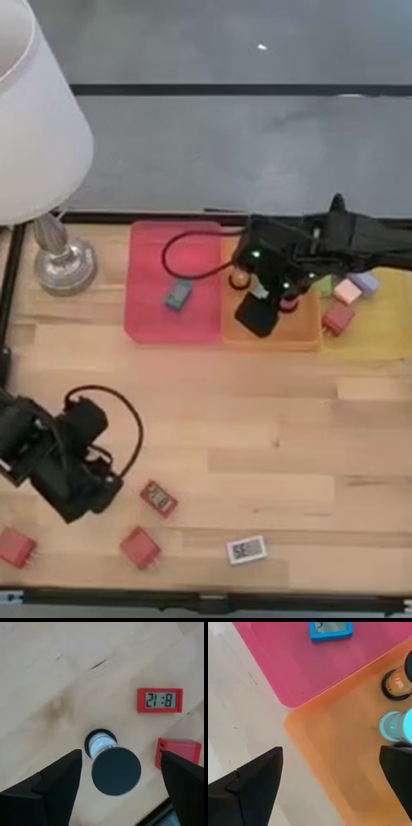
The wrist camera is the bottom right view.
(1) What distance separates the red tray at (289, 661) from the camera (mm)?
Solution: 293 millimetres
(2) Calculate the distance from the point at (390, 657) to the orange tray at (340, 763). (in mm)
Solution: 165 millimetres
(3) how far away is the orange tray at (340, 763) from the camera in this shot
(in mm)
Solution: 281 millimetres
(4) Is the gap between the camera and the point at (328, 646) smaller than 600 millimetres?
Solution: Yes
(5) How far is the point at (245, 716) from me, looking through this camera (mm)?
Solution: 300 millimetres
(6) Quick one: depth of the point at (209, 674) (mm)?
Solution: 308 millimetres
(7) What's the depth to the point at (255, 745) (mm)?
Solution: 297 millimetres
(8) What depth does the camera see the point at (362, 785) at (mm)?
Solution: 277 millimetres
